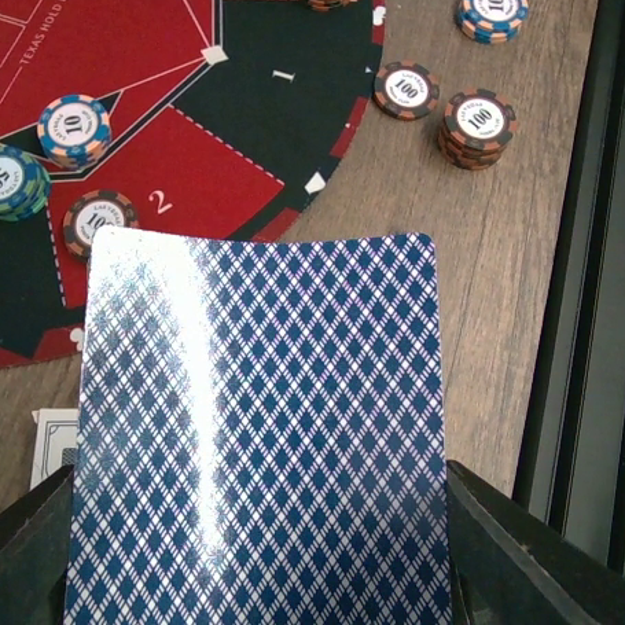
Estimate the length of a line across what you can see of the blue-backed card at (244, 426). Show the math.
Physical size ≈ 5.6 cm
Endpoints: (80, 426), (442, 426)
Size in pixels = 442 − 80 = 362 px
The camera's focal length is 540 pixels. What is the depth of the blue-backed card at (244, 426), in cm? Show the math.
Distance from the camera = focal length × physical size / size in pixels = 540 × 5.6 / 362 = 8.4 cm
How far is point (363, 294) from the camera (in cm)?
8.8
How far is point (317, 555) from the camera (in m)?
0.062
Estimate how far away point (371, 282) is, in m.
0.089
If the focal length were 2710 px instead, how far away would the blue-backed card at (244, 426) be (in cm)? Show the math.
Distance from the camera = focal length × physical size / size in pixels = 2710 × 5.6 / 362 = 41.9 cm
